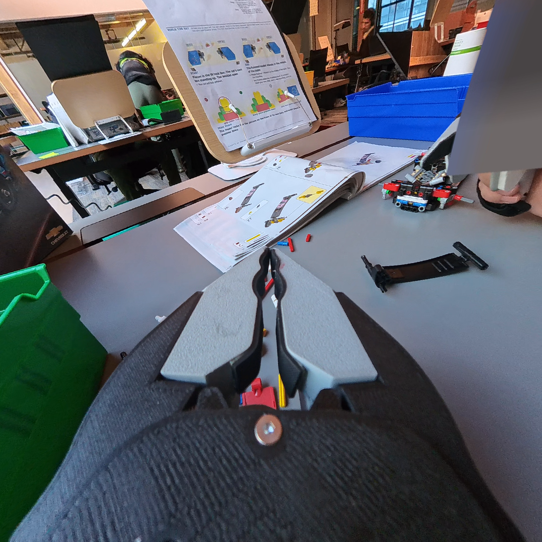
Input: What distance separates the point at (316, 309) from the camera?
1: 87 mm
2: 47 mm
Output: 1
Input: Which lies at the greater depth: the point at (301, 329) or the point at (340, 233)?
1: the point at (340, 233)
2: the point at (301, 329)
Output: 1
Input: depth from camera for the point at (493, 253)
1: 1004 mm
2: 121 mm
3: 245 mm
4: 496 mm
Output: 3
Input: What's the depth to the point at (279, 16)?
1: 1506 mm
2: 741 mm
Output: 1
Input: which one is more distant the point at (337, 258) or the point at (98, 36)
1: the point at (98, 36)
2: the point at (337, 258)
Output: 1
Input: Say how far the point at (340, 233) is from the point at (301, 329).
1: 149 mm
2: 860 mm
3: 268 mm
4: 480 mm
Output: 3
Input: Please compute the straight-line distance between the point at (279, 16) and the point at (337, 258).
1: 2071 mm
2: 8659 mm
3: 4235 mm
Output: 1
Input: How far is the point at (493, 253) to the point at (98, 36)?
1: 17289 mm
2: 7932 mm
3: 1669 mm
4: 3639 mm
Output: 3
